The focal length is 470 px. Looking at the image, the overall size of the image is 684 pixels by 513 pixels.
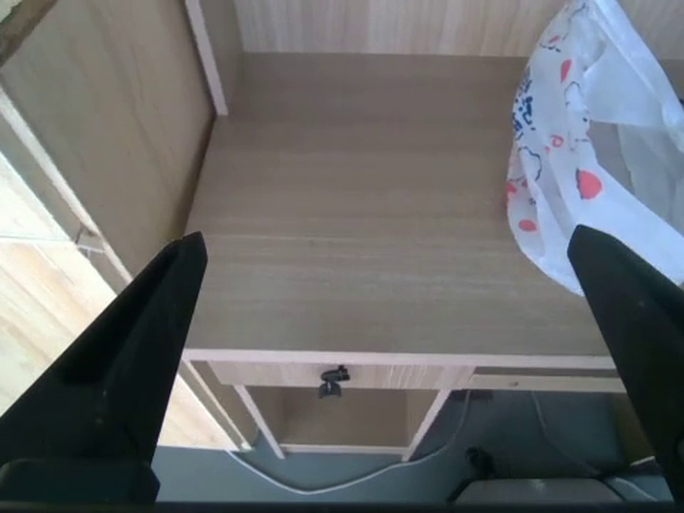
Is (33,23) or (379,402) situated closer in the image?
(33,23)

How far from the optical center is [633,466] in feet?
3.258

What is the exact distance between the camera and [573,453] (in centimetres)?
102.6

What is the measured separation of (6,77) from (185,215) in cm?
27.8

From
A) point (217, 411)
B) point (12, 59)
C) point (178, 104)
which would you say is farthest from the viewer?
point (217, 411)

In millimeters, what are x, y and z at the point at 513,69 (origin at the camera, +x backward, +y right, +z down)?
(-675, 242, -264)

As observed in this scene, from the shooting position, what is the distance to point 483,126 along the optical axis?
0.606 meters

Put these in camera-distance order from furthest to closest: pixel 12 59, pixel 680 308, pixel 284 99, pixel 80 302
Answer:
1. pixel 284 99
2. pixel 80 302
3. pixel 12 59
4. pixel 680 308

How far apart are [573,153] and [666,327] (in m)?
0.381

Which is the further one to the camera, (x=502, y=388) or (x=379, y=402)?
(x=379, y=402)

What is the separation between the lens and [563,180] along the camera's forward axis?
0.442 metres

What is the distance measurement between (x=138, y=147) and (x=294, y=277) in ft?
0.611

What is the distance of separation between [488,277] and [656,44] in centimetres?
47.1

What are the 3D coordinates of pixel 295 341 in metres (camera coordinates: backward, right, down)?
(-0.431, -0.043, 0.078)

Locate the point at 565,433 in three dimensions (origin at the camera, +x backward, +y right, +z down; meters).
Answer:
(-1.049, 0.495, 0.395)

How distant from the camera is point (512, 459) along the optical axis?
1.016m

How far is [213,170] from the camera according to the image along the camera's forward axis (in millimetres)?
552

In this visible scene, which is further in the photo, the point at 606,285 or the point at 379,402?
the point at 379,402

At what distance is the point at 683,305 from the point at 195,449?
1.099 m

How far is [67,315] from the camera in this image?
1.547 feet

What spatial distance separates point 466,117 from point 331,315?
335 mm

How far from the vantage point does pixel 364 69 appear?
0.669 m

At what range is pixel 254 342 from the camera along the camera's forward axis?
43.0 centimetres
